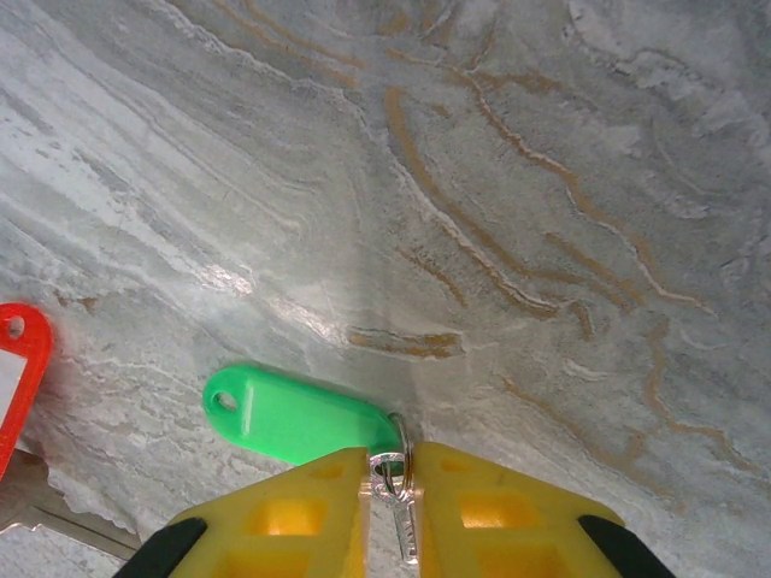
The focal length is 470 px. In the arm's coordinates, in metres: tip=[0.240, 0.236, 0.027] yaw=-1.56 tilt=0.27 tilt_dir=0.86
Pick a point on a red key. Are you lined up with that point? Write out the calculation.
Red key: pixel (16, 361)
Going straight down, the gripper lands at: (402, 435)
Gap right in the image ≈ -0.095 m
Gap up in the image ≈ 0.013 m
Image right, in the arm's axes = (cos(yaw), sin(yaw)) = (cos(-1.56), sin(-1.56)) = (0.011, -1.000)
Image up, in the arm's axes = (-sin(yaw), cos(yaw)) = (1.000, 0.011)
Move = gap right × image right + gap up × image up = -0.095 × (0.011, -1.000) + 0.013 × (1.000, 0.011) = (0.012, 0.095) m
Target = tip + move = (0.240, 0.236) + (0.012, 0.095) = (0.252, 0.331) m
Distance to move = √(0.012² + 0.095²) = 0.096 m
Lined up (within 0.02 m)? 0.096 ≥ 0.02, so no
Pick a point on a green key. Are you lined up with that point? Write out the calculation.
Green key: pixel (289, 416)
Going straight down, the gripper lands at: (402, 435)
Gap right in the image ≈ -0.027 m
Gap up in the image ≈ 0.001 m
Image right, in the arm's axes = (cos(yaw), sin(yaw)) = (cos(-1.56), sin(-1.56)) = (0.011, -1.000)
Image up, in the arm's axes = (-sin(yaw), cos(yaw)) = (1.000, 0.011)
Move = gap right × image right + gap up × image up = -0.027 × (0.011, -1.000) + 0.001 × (1.000, 0.011) = (0.001, 0.027) m
Target = tip + move = (0.240, 0.236) + (0.001, 0.027) = (0.241, 0.263) m
Distance to move = √(0.001² + 0.027²) = 0.027 m
Lined up (within 0.02 m)? 0.027 ≥ 0.02, so no
